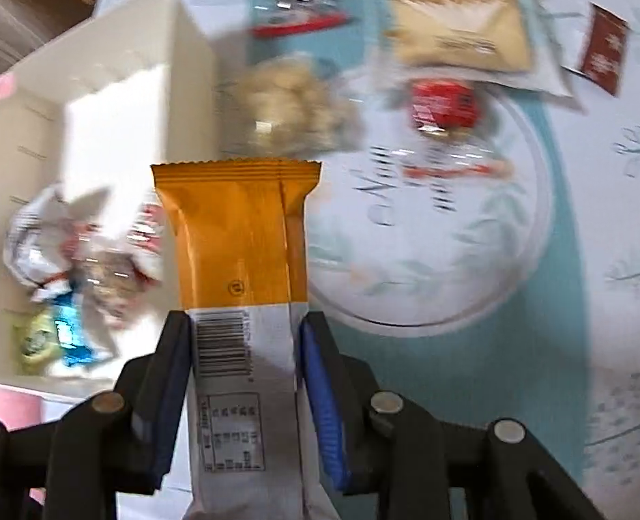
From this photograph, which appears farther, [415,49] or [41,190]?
[41,190]

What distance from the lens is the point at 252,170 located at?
124 millimetres

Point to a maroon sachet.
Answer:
(602, 48)

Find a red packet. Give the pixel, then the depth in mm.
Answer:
(441, 104), 247 mm

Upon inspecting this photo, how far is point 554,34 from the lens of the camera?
262 mm

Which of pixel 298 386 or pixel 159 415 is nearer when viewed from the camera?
pixel 159 415

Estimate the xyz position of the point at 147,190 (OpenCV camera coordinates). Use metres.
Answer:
(-0.144, -0.058, 0.326)

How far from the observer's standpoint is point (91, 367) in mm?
303

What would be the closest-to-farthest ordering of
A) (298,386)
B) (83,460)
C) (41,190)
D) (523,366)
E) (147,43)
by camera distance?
(83,460)
(298,386)
(523,366)
(147,43)
(41,190)

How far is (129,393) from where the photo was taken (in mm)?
82

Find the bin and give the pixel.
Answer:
(168, 32)

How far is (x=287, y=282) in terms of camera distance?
120mm

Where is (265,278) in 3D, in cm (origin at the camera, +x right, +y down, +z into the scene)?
(-1.6, 0.5, 11.9)

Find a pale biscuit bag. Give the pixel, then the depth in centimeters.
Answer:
(291, 99), 27.2 centimeters

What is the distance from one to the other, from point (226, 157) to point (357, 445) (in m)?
0.275

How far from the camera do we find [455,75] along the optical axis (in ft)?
0.818

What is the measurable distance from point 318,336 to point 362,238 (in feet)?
0.563

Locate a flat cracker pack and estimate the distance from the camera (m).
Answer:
(456,28), 0.249 m

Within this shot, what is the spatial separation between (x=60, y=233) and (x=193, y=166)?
0.872ft

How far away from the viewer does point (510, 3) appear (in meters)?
0.252

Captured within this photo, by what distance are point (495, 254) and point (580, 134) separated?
0.364 ft

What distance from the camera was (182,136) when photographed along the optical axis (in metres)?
0.251
